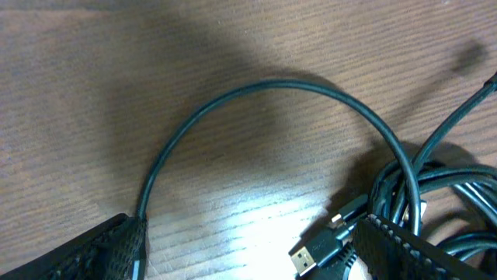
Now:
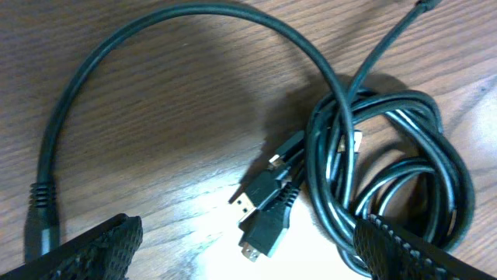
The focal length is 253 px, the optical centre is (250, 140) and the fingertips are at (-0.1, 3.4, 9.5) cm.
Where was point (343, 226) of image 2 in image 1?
out of view
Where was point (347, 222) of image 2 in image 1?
out of view
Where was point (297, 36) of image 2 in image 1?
[368, 112]
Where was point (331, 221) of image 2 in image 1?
out of view
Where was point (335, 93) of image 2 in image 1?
[400, 163]
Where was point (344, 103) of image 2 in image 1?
[410, 174]
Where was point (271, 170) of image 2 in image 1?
[333, 229]
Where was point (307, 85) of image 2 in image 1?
[371, 149]
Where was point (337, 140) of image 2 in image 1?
[402, 208]
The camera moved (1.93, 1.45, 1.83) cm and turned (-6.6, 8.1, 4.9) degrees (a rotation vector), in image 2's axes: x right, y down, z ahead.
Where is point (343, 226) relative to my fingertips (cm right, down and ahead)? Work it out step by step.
Match in image 1: out of view, so can't triangulate
Depth ~ 13.1 cm
Right of the camera = (x - centre x) * depth / focal length = (343 - 250) * 13.1 / 253 = 4.8 cm
Down from the camera = (y - centre y) * depth / focal length = (226 - 140) * 13.1 / 253 = 4.5 cm
From the fingertips = (right, down, depth) - fingertips = (4.8, 4.5, 13.1) - (-0.1, 3.4, 9.5) = (4.9, 1.1, 3.6) cm
Between the fingers? no
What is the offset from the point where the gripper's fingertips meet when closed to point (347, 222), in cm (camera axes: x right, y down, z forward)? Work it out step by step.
Match in image 1: out of view, so can't triangulate
Depth ~ 13.3 cm
Right of the camera = (x - centre x) * depth / focal length = (347 - 250) * 13.3 / 253 = 5.1 cm
Down from the camera = (y - centre y) * depth / focal length = (222 - 140) * 13.3 / 253 = 4.3 cm
From the fingertips = (right, down, depth) - fingertips = (5.1, 4.3, 13.3) - (-0.1, 3.4, 9.5) = (5.2, 0.9, 3.8) cm
Between the fingers? no
